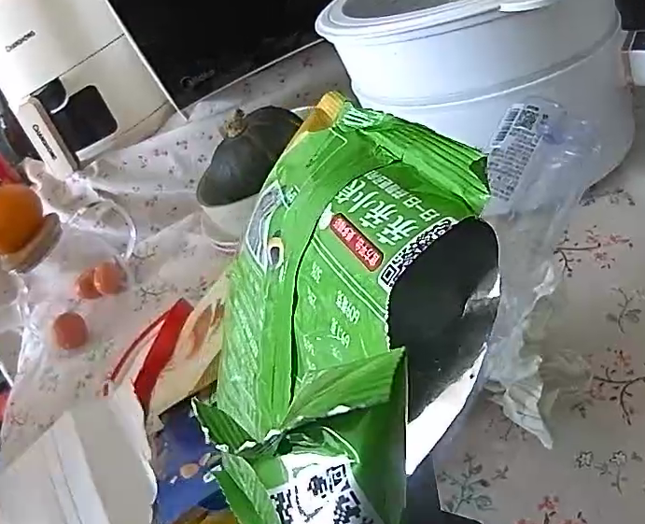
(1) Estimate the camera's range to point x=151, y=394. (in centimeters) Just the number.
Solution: 41.5
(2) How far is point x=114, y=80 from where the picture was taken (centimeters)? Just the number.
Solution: 68.6
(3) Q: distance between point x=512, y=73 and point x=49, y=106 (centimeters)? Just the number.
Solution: 58.1
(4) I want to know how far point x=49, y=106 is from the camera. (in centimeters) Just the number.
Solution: 66.7
